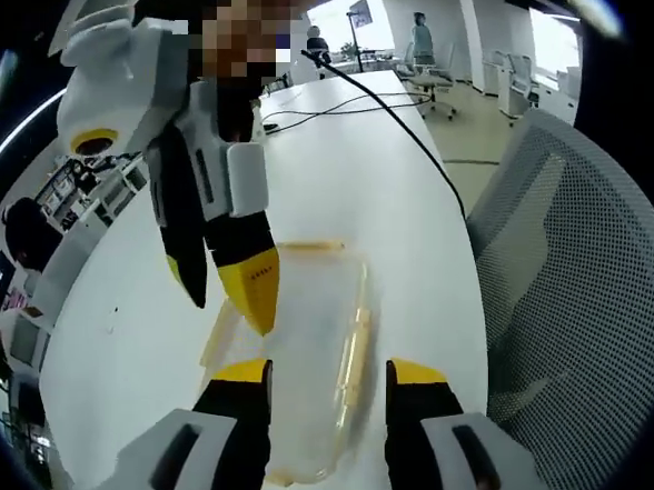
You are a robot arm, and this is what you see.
Straight-line distance, the yellow latch at column 354, row 345 to the white table at column 356, row 167: 0.31 m.
The yellow latch at column 354, row 345 sits 0.20 m from the camera.
Looking through the camera, the white table at column 356, row 167 is about 0.40 m away.
